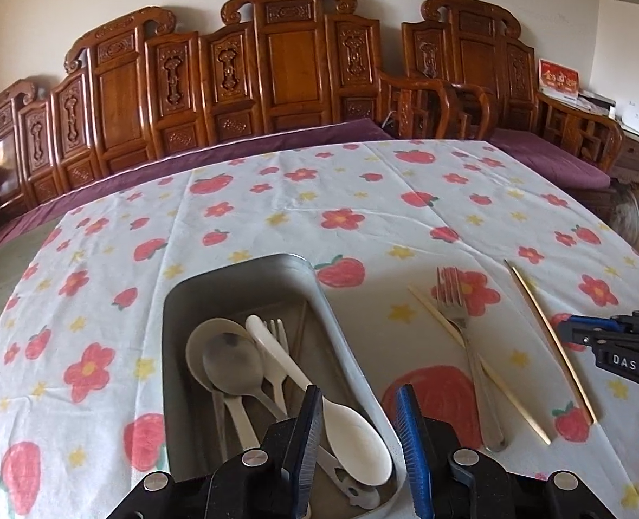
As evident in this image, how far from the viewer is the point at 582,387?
19.9cm

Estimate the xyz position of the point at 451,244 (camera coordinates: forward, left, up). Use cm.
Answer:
(36.9, -15.3, 2.1)

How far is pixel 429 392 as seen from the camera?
0.221 m

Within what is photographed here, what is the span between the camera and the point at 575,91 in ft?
3.995

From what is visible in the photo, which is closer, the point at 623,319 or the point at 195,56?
the point at 623,319

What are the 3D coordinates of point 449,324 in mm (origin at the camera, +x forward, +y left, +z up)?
(269, -112, -55)

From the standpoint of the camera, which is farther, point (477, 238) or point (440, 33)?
point (440, 33)

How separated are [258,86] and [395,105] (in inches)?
20.37

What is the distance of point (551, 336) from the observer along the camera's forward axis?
0.812ft

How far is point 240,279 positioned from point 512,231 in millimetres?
345

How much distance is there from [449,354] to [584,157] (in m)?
1.384

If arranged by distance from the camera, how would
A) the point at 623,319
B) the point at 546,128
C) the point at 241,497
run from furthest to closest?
the point at 546,128 > the point at 623,319 > the point at 241,497

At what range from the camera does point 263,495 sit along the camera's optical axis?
0.063 m

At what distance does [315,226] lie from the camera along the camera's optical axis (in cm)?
41.3

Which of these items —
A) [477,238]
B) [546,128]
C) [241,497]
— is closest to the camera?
[241,497]

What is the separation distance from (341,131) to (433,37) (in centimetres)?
64.5

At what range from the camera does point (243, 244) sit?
0.396 meters

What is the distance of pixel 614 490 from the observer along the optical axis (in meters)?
0.122

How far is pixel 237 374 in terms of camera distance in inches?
8.94

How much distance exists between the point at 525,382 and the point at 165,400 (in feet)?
0.862

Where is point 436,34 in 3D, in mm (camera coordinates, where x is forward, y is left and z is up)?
(1139, -453, 1001)

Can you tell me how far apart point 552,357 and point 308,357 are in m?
0.213

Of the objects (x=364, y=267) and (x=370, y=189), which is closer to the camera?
(x=364, y=267)
